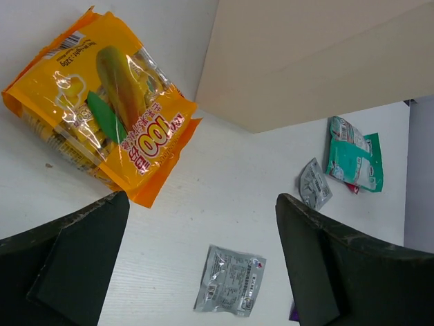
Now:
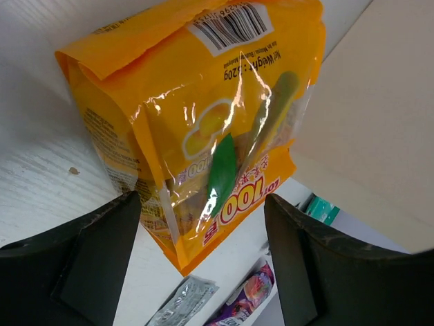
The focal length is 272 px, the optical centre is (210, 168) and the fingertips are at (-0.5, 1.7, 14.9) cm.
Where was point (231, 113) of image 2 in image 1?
[82, 80]
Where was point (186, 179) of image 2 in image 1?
[79, 124]
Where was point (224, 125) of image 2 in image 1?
[83, 87]
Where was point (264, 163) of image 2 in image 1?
[157, 108]
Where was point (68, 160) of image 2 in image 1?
[41, 159]
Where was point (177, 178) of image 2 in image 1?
[70, 123]
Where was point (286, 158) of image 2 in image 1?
[183, 101]
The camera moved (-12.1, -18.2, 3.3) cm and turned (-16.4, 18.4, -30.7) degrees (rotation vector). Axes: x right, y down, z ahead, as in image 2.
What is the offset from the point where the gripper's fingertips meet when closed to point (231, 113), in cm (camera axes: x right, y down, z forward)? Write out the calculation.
Same point in image 1: (82, 80)
Lens distortion: small
Without the rotation = (82, 80) rotated by (16.4, -18.4, 30.7) degrees = (37, -163)
Shift in y = -163 - 113 = -276 px
Pixels from centre = -163 - 168 = -331 px
Depth = (focal length * move down - pixels from centre * move ahead) / shift = (272 * (-18.2) - (-331) * 3.3) / (-276) = (-4950.4 - (-1092.3)) / (-276) = -3858.1 / (-276) = 14.0 cm
Right of the camera = (x - centre x) * depth / focal length = (231 - 210) * 14.0 / 272 = 1.1 cm
Down from the camera = (y - centre y) * depth / focal length = (113 - 168) * 14.0 / 272 = -2.8 cm
From the fingertips = (right, down, depth) - fingertips = (1.1, -2.8, 14.0) - (-0.5, 1.7, 14.9) = (1.6, -4.5, -0.9) cm
Between the fingers? no
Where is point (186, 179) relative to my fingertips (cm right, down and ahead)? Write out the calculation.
Same point in image 1: (79, 124)
Lens distortion: small
Without the rotation = (79, 124) rotated by (16.4, -18.4, 30.7) degrees = (6, -102)
Shift in y = -102 - 179 = -281 px
Pixels from centre = -102 - 168 = -270 px
Depth = (focal length * move down - pixels from centre * move ahead) / shift = (272 * (-18.2) - (-270) * 3.3) / (-281) = (-4950.4 - (-891)) / (-281) = -4059.4 / (-281) = 14.4 cm
Right of the camera = (x - centre x) * depth / focal length = (186 - 210) * 14.4 / 272 = -1.3 cm
Down from the camera = (y - centre y) * depth / focal length = (179 - 168) * 14.4 / 272 = 0.6 cm
From the fingertips = (right, down, depth) - fingertips = (-1.3, 0.6, 14.4) - (-0.5, 1.7, 14.9) = (-0.8, -1.1, -0.5) cm
Between the fingers? maybe
